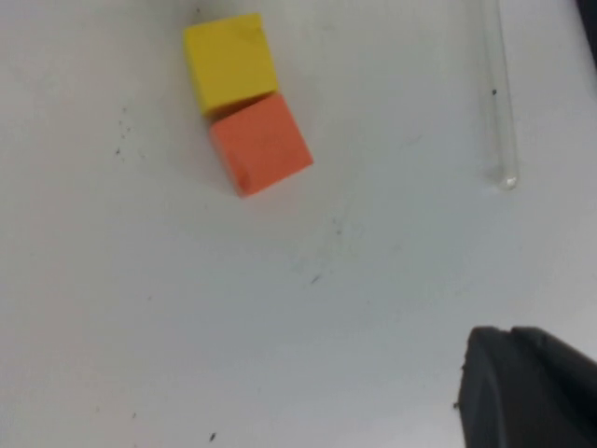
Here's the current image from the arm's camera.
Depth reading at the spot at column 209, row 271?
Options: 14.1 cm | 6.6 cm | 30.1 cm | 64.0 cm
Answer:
30.1 cm
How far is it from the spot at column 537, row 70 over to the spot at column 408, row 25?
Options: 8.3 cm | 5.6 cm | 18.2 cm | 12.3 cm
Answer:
8.3 cm
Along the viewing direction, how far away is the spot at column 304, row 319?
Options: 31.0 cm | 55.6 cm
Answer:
31.0 cm
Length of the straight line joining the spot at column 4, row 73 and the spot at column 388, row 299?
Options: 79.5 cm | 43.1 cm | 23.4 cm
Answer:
23.4 cm
